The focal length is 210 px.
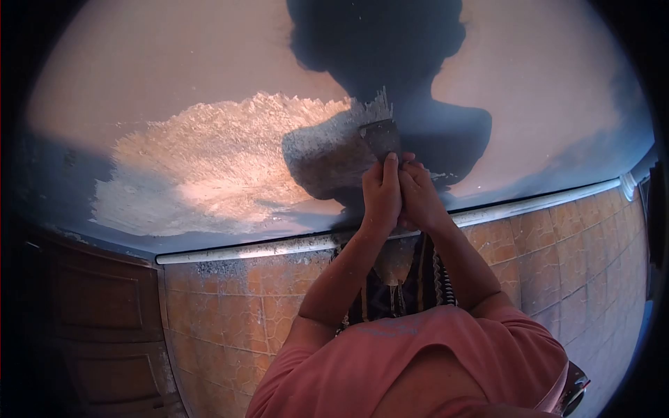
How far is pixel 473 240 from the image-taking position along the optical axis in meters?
0.761

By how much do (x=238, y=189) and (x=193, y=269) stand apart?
930 millimetres

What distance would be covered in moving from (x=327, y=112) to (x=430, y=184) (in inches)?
7.12

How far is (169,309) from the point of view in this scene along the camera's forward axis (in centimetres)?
96.4

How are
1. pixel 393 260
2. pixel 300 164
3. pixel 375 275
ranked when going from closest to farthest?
pixel 300 164 → pixel 375 275 → pixel 393 260

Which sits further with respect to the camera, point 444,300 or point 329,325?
point 444,300

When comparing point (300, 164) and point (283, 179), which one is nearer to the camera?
point (300, 164)

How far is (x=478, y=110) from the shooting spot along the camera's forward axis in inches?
10.50

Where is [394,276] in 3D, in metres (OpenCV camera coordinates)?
(0.233, 0.246, 0.814)

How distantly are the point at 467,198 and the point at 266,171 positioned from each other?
2.077 ft

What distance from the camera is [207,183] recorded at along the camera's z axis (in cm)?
41.0

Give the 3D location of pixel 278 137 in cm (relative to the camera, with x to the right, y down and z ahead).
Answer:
(-9.3, -12.6, 31.9)

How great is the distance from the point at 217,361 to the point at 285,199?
40.41 inches

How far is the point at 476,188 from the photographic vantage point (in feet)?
1.929

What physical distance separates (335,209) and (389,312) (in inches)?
13.61

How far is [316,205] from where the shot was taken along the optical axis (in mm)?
613

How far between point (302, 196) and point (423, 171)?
32.9 centimetres

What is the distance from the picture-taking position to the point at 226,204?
0.530m

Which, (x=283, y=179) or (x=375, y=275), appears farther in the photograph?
(x=375, y=275)

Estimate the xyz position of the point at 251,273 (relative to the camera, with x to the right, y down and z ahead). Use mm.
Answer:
(-415, 281, 954)

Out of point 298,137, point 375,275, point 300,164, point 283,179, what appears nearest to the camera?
point 298,137

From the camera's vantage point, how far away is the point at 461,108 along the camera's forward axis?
0.268m

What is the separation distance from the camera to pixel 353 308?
0.564 m
